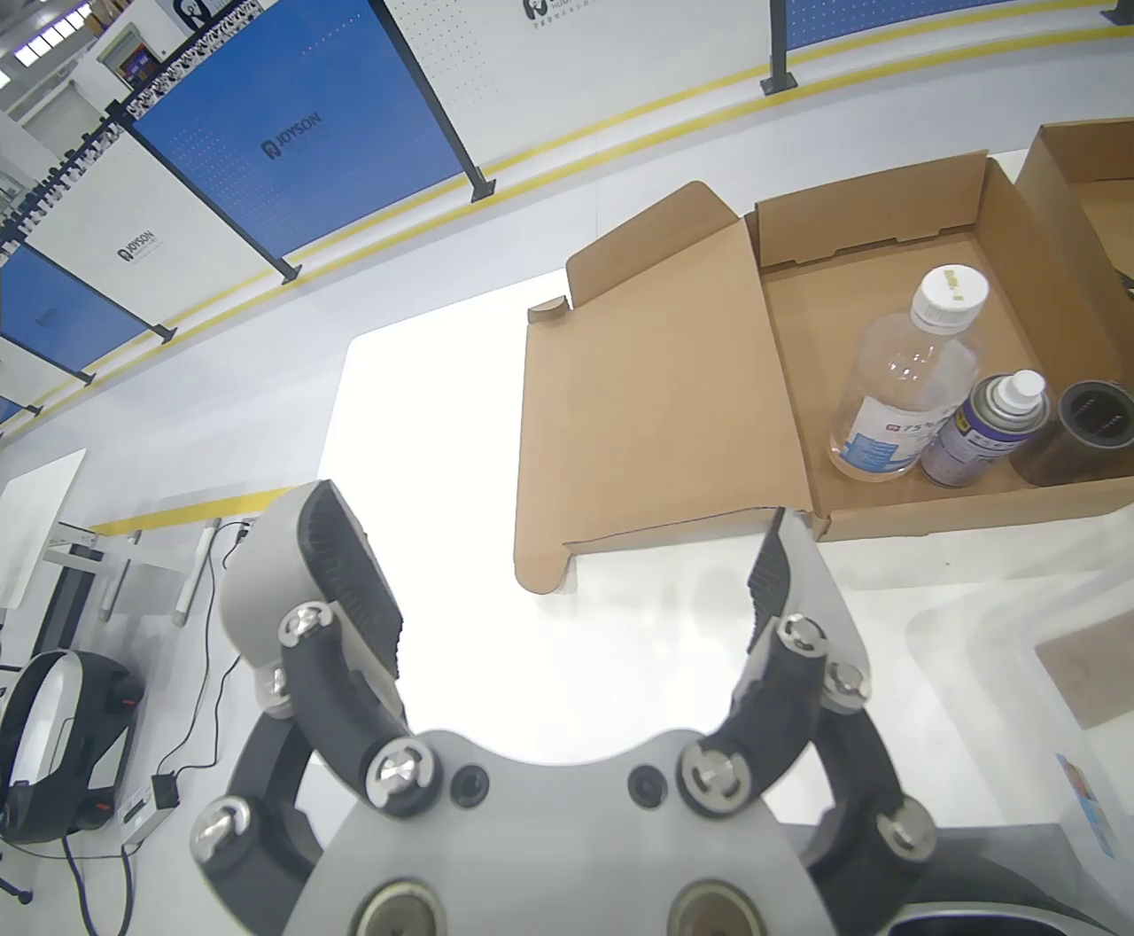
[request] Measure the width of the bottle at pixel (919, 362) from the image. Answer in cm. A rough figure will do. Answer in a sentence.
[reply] The bottle at pixel (919, 362) measures 6 centimetres across.
